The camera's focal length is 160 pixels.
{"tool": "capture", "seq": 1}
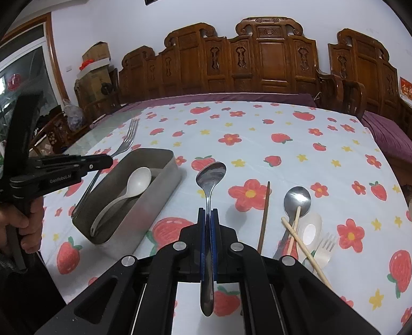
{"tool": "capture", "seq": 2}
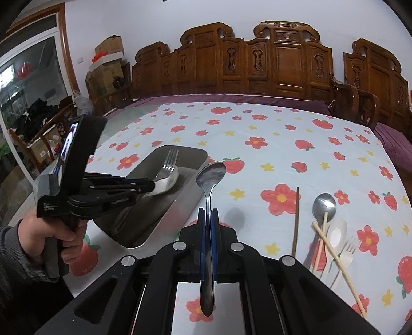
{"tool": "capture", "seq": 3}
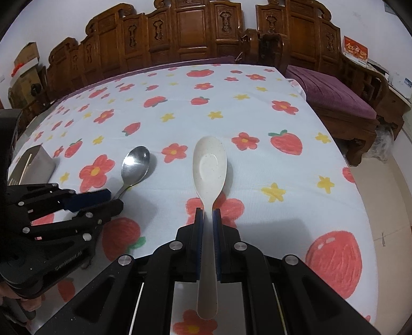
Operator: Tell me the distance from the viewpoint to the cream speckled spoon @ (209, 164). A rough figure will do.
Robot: 0.15 meters
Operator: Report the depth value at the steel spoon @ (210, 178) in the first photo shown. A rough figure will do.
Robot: 0.15 meters
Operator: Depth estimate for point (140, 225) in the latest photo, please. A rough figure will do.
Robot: 0.15 meters
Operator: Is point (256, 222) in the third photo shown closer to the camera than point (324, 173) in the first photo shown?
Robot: Yes
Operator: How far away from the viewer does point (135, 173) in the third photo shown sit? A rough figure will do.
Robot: 0.18 meters
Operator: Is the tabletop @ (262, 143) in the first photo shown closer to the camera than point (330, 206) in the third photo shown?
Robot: No
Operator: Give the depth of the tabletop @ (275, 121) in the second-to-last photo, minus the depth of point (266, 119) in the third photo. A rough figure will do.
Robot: 0.23 meters
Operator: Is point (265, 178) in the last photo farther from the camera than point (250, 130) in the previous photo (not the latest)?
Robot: No
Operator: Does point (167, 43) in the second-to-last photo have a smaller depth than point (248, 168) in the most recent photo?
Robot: No
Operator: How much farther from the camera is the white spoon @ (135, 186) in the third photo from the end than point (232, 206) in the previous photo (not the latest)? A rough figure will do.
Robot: 0.04 meters
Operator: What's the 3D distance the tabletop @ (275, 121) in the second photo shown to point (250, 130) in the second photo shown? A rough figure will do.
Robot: 0.11 meters
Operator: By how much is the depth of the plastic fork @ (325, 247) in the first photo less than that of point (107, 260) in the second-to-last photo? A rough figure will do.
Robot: 0.04 meters
